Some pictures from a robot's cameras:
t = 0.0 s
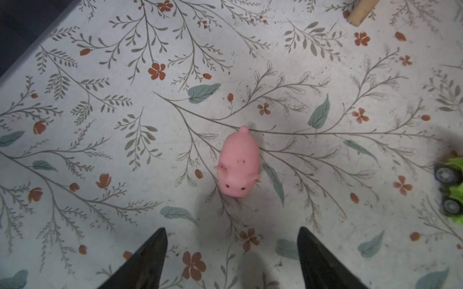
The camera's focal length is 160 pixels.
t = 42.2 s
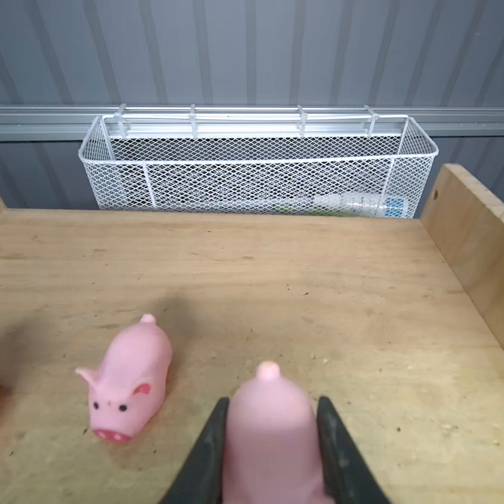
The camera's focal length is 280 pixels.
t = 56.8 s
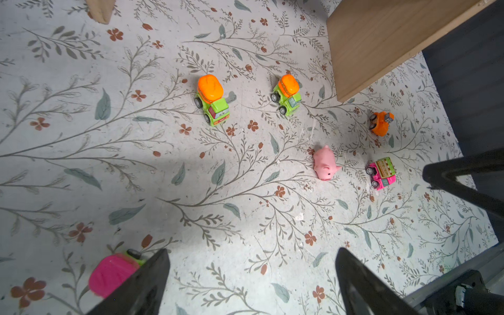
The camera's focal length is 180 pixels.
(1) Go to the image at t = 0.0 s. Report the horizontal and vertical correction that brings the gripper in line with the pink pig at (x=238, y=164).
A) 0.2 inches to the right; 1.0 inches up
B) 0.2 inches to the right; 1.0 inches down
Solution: A
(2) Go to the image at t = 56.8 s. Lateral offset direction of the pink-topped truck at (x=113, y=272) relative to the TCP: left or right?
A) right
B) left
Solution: B
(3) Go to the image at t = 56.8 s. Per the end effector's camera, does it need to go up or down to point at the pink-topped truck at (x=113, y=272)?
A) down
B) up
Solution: A
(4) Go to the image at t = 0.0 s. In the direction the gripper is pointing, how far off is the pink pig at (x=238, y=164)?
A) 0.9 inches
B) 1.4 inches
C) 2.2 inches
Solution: B
